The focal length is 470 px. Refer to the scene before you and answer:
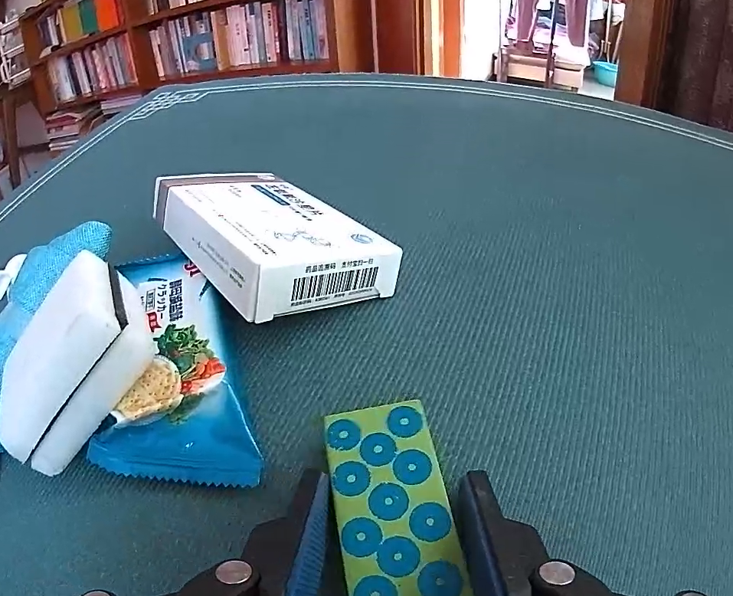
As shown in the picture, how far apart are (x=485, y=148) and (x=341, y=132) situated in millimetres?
98

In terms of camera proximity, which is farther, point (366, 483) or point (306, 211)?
point (306, 211)

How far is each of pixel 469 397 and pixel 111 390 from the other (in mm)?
111

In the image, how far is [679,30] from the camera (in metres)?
0.632

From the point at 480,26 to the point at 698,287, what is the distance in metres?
2.884

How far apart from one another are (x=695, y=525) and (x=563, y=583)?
0.238 feet

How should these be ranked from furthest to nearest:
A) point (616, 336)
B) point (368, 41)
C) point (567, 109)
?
point (368, 41) → point (567, 109) → point (616, 336)

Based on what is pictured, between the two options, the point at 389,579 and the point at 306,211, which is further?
the point at 306,211

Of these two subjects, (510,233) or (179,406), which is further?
(510,233)

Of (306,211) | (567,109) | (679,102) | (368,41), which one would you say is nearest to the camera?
(306,211)

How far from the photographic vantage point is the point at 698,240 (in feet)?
0.648

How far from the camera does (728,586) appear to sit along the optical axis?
84 mm

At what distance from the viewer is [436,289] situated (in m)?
0.184

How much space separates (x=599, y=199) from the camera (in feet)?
0.745

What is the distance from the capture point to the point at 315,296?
0.156m

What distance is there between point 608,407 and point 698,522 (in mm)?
49

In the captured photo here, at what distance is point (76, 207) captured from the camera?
11.38 inches

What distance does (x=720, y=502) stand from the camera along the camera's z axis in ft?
0.340

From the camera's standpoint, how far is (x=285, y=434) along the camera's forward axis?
5.57 inches

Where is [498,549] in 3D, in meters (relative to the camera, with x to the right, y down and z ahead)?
(0.026, 0.049, 0.080)

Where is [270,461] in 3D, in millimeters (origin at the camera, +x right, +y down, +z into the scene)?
(-30, 49, 135)

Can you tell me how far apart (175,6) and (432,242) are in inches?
62.95

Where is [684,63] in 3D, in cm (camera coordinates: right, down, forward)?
(57.7, -46.6, 65.4)
